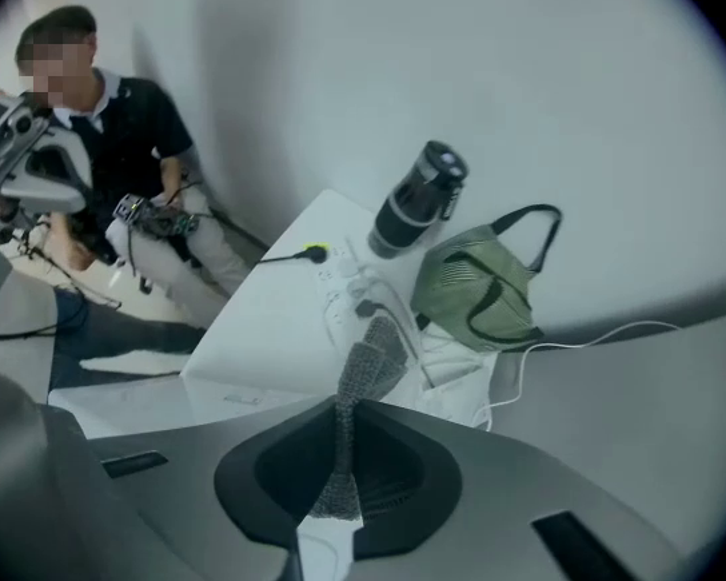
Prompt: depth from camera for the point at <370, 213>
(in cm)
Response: 52.0 centimetres

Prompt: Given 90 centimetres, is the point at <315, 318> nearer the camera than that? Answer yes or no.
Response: yes

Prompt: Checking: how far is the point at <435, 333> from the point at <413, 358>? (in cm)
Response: 10.4 centimetres

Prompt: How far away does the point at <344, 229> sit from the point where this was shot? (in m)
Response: 0.473 metres

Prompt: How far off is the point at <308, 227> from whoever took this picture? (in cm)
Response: 43.9 centimetres

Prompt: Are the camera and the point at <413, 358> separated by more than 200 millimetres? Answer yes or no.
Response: yes

